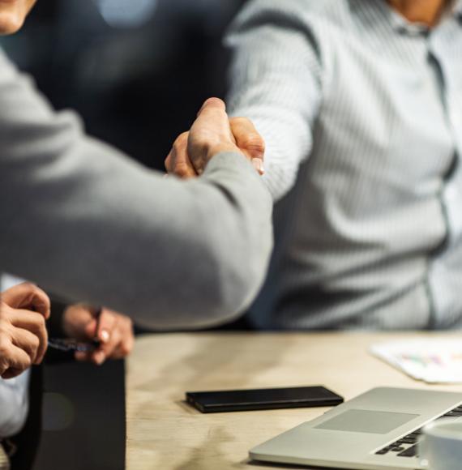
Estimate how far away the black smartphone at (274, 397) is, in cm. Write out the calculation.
Edges: (186, 402), (340, 395)
Actual span across the view ≈ 15.4 cm
Apparent span = √((340 - 186)² + (402 - 395)²) = 154 px
Focal length ≈ 1460 px
Depth = focal length × actual span / apparent span = 1460 × 15.4 / 154 = 146.0 cm
